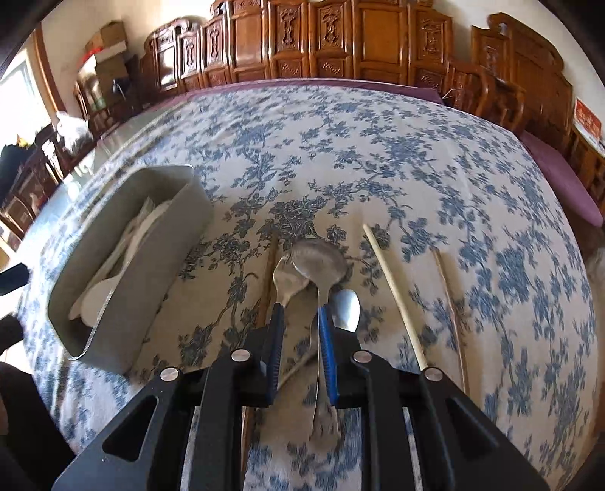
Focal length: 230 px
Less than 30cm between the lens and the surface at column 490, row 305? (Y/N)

Y

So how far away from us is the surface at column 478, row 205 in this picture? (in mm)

Approximately 209mm.

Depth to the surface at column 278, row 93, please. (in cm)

Estimated at 46.2cm.

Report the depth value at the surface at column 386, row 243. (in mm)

It's roughly 192mm from the lens.

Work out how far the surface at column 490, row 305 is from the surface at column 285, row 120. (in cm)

About 39.2cm.

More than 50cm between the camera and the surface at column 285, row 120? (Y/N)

N

